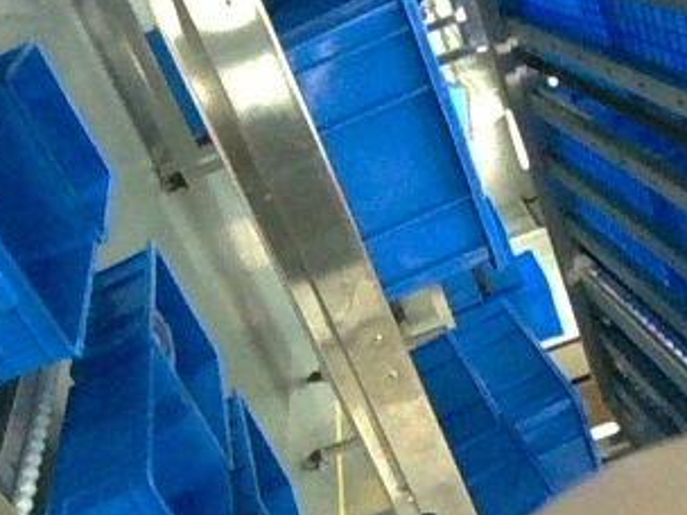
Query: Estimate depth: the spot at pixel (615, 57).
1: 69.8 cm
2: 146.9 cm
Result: 2
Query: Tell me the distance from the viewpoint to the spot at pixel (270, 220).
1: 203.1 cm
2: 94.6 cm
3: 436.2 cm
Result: 2
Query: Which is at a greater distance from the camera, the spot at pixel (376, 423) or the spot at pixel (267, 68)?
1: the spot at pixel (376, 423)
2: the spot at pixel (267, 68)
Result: 1
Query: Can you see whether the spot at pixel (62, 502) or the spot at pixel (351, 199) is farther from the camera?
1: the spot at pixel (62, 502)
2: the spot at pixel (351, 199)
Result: 1
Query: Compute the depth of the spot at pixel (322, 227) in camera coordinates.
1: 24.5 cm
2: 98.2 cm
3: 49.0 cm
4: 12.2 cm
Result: 2
